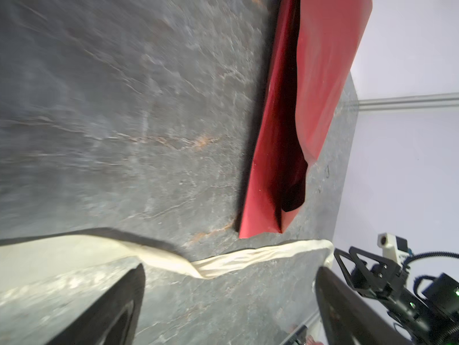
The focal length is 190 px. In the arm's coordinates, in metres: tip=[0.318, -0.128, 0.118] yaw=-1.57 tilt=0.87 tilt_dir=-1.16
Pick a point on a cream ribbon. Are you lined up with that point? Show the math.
Cream ribbon: at (27, 265)
Where the gripper would land, going straight down: (132, 220)
Error right in the picture ≈ -0.063 m
Error up in the picture ≈ -0.008 m
Picture right, in the arm's axes = (cos(yaw), sin(yaw)) = (cos(-1.57), sin(-1.57)) = (0.001, -1.000)
Picture up, in the arm's axes = (-sin(yaw), cos(yaw)) = (1.000, 0.001)
Move = error right · picture right + error up · picture up = -0.063 · (0.001, -1.000) + (-0.008) · (1.000, 0.001) = (-0.008, 0.063) m
New position = tip + move = (0.318, -0.128) + (-0.008, 0.063) = (0.310, -0.065) m
Distance to move = √((-0.008)² + 0.063²) = 0.064 m
Lined up (within 0.02 m)? 0.064 ≥ 0.02, so no
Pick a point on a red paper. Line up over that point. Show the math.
Red paper: at (318, 32)
Where the gripper would land, going straight down: (132, 220)
Error right in the picture ≈ 0.220 m
Error up in the picture ≈ 0.189 m
Picture right, in the arm's axes = (cos(yaw), sin(yaw)) = (cos(-1.57), sin(-1.57)) = (0.001, -1.000)
Picture up, in the arm's axes = (-sin(yaw), cos(yaw)) = (1.000, 0.001)
Move = error right · picture right + error up · picture up = 0.220 · (0.001, -1.000) + 0.189 · (1.000, 0.001) = (0.189, -0.220) m
New position = tip + move = (0.318, -0.128) + (0.189, -0.220) = (0.507, -0.348) m
Distance to move = √(0.189² + (-0.220)²) = 0.290 m
Lined up to begin with (within 0.02 m)? 0.290 ≥ 0.02, so no
